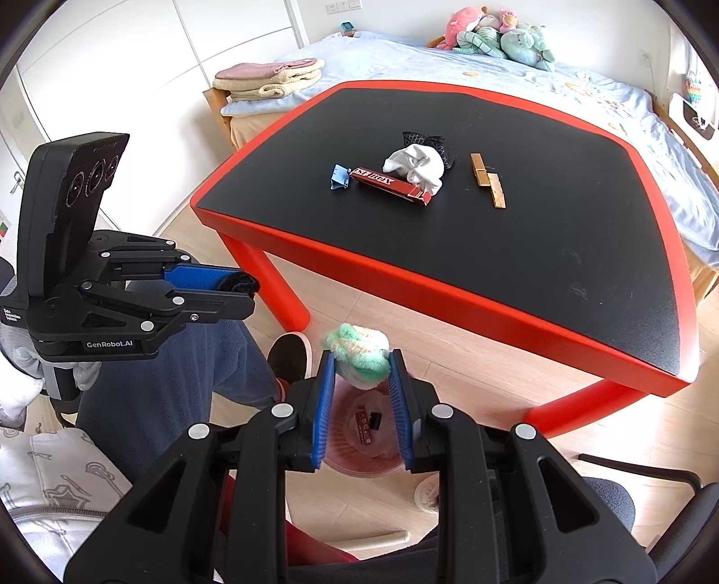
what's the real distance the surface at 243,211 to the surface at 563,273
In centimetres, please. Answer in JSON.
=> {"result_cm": 35.7}
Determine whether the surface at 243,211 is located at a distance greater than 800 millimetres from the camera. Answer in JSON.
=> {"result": false}
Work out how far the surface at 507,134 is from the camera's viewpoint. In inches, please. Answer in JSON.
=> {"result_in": 12.7}
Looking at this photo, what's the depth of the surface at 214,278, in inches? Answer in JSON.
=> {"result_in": 6.8}
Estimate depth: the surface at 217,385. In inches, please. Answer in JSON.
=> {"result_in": 12.6}
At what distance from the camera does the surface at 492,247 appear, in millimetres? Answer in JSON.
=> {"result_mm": 223}
